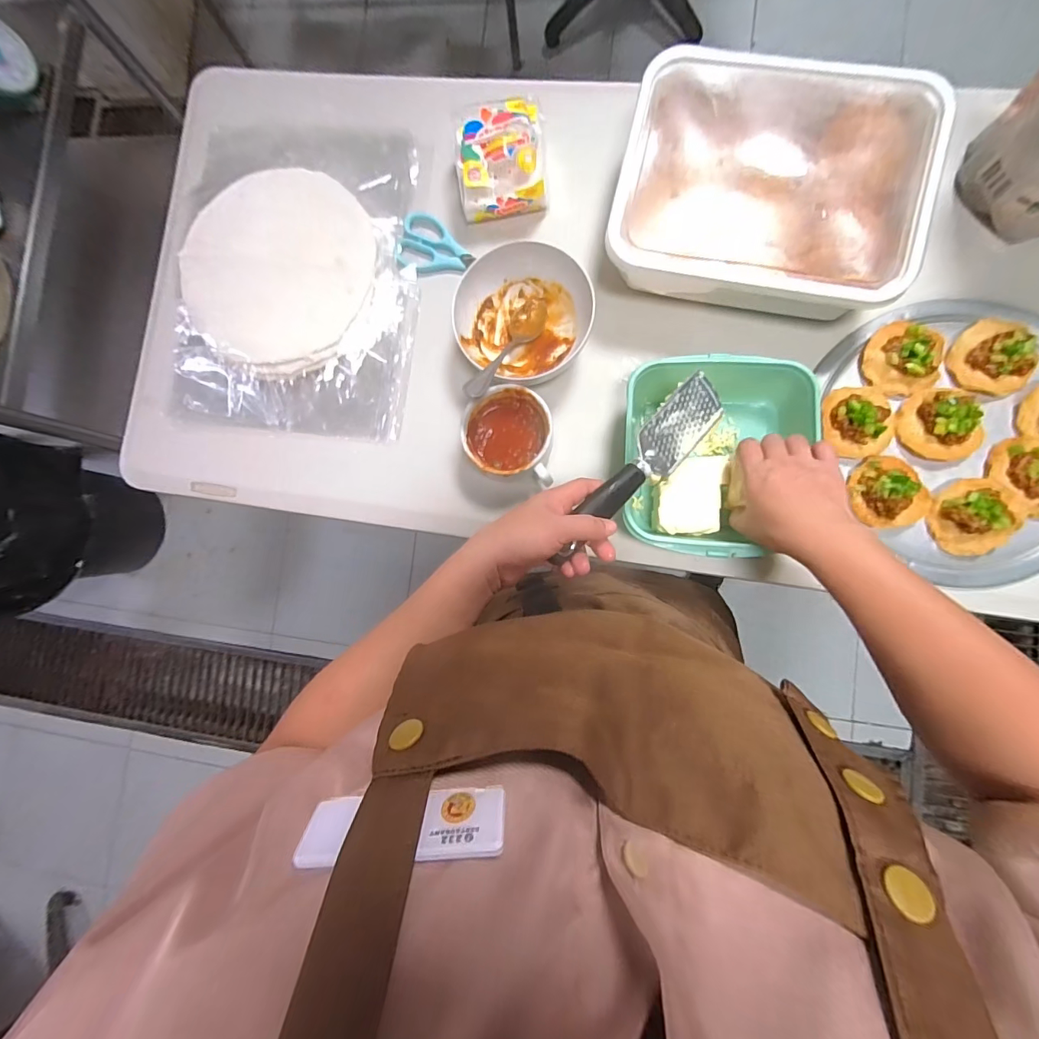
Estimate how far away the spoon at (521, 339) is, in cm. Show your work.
Opposite edges: (545, 301), (470, 400)
Real span parallel to the image plane ~ 14.1 cm
Apparent span = sqrt((545 - 470)**2 + (400 - 301)**2) = 124 px
Focal length ~ 460 px
Depth = focal length * real span / apparent span = 460 * 14.1 / 124 = 52.3 cm
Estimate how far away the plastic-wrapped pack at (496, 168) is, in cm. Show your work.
Opposite edges: (502, 100), (502, 218)
Real span parallel to the image plane ~ 14.4 cm
Apparent span = 218 - 100 = 118 px
Depth = focal length * real span / apparent span = 460 * 14.4 / 118 = 56.1 cm
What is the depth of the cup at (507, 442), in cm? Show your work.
Opposite edges: (506, 385), (506, 481)
Real span parallel to the image plane ~ 11.1 cm
Apparent span = 481 - 385 = 96 px
Depth = focal length * real span / apparent span = 460 * 11.1 / 96 = 53.2 cm
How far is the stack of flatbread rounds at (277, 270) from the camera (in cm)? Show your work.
Opposite edges: (282, 167), (284, 374)
Real span parallel to the image plane ~ 26.7 cm
Apparent span = sqrt((284 - 282)**2 + (374 - 167)**2) = 207 px
Depth = focal length * real span / apparent span = 460 * 26.7 / 207 = 59.3 cm
